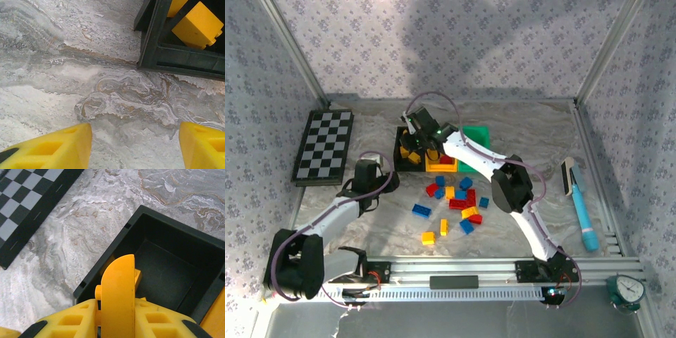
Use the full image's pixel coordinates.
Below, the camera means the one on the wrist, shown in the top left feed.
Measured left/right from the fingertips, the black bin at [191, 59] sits 5.3 cm to the right.
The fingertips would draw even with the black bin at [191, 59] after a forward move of 7.0 cm.
